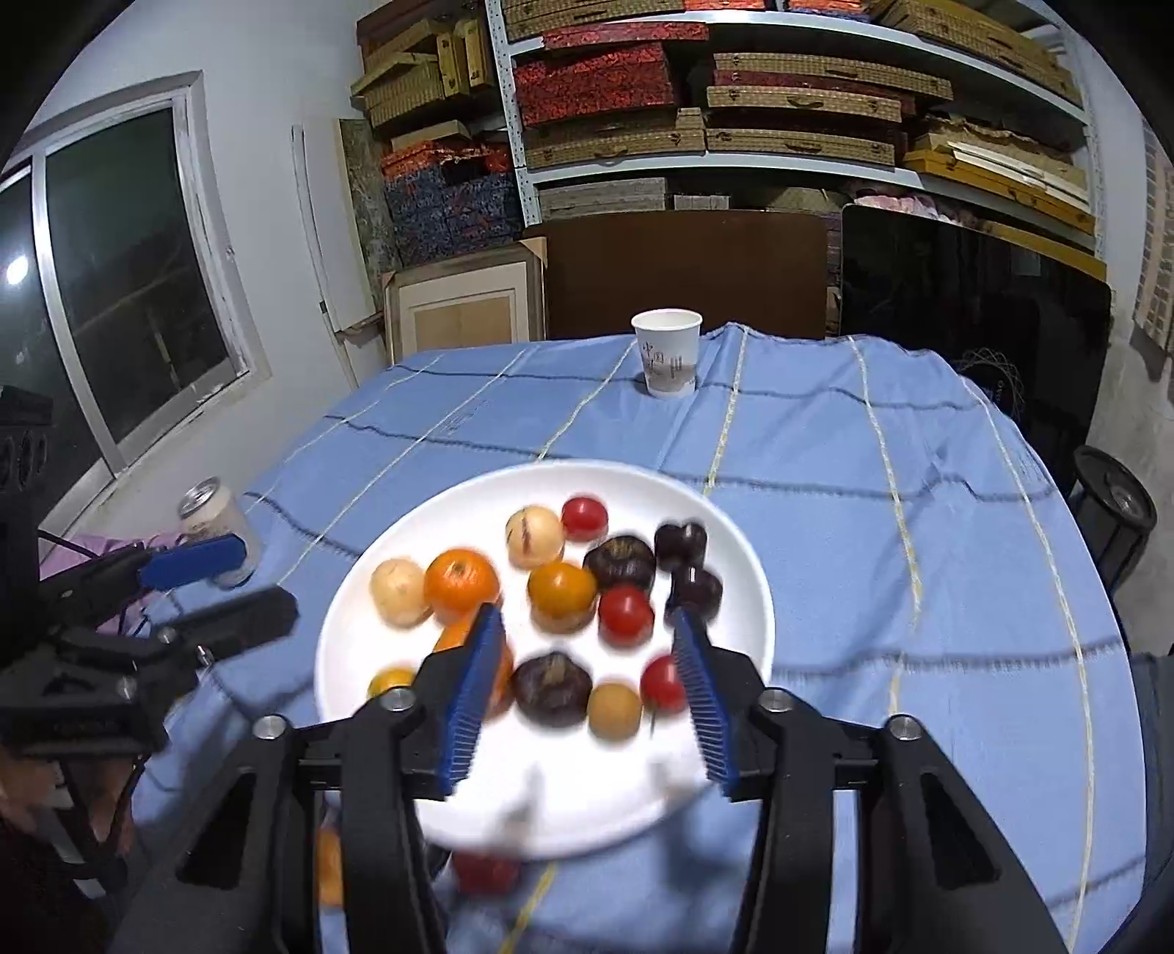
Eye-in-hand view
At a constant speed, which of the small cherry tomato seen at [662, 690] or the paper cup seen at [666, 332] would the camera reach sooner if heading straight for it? The small cherry tomato.
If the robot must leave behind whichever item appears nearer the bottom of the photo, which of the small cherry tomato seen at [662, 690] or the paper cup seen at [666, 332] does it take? The paper cup.
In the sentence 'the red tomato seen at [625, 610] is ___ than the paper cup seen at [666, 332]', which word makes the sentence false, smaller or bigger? Bigger.
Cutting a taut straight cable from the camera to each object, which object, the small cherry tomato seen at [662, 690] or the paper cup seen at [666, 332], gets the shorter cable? The small cherry tomato.
